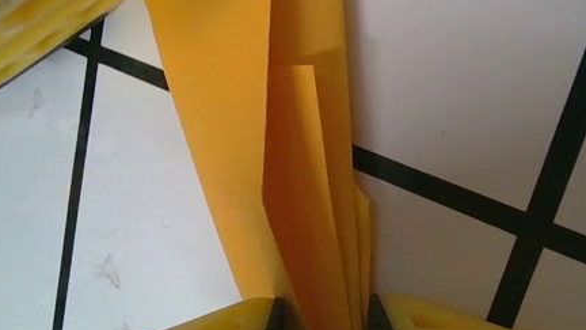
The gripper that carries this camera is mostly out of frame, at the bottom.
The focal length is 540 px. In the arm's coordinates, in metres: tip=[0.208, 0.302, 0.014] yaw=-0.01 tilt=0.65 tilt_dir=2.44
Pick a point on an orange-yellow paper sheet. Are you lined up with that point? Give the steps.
Orange-yellow paper sheet: pixel (244, 3)
Spot straight below the gripper: (327, 322)
Error right in the picture ≈ -0.015 m
Error up in the picture ≈ 0.056 m
Picture right, in the arm's axes = (cos(yaw), sin(yaw)) = (cos(-0.01), sin(-0.01)) = (1.000, -0.010)
Picture up, in the arm's axes = (-sin(yaw), cos(yaw)) = (0.010, 1.000)
Move = error right × picture right + error up × picture up = -0.015 × (1.000, -0.010) + 0.056 × (0.010, 1.000) = (-0.014, 0.056) m
New position = tip + move = (0.208, 0.302) + (-0.014, 0.056) = (0.194, 0.358) m
Length of the move = √((-0.014)² + 0.056²) = 0.058 m
Lined up (within 0.02 m)? 0.058 ≥ 0.02, so no
